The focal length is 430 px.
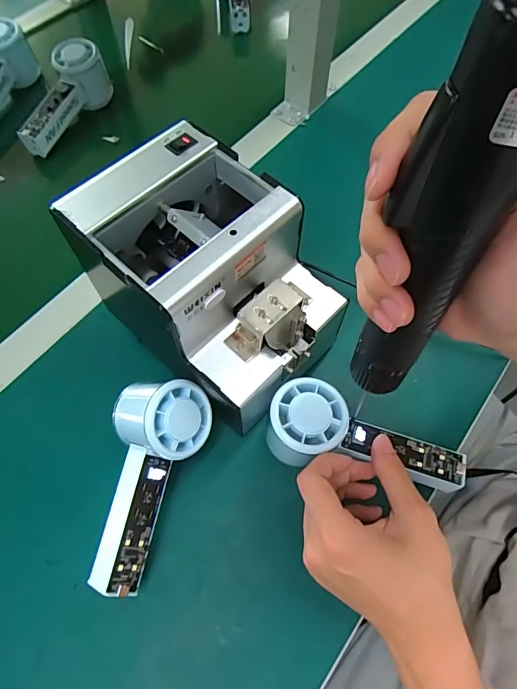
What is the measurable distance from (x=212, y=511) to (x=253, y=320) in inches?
6.32

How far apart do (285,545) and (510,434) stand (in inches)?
15.12

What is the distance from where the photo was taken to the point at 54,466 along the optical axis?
36.6 centimetres

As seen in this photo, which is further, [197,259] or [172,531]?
[172,531]

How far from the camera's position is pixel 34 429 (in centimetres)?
37.7

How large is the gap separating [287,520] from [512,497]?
0.263 metres

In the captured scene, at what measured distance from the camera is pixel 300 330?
323 mm

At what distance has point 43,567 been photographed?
1.070ft

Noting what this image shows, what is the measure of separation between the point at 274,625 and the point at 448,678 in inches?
4.44

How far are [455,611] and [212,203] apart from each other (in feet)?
1.099

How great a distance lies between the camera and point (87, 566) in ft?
1.073

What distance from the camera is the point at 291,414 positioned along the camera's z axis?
1.033 ft

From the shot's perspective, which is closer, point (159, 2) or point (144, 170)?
point (144, 170)

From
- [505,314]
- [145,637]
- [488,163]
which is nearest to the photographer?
[488,163]

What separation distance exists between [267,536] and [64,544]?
0.159 metres

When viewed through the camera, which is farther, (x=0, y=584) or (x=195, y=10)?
(x=195, y=10)

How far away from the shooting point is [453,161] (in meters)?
0.147

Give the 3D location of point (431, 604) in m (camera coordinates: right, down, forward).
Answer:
(0.105, 0.158, 0.262)

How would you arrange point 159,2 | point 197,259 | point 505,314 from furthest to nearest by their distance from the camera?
point 159,2, point 197,259, point 505,314

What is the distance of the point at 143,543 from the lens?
308 millimetres

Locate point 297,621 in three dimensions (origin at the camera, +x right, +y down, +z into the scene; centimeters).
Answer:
(2.8, 19.6, 30.5)

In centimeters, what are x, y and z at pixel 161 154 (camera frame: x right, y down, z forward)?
(-7.0, -13.8, 31.2)

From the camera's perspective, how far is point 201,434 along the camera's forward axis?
13.04 inches
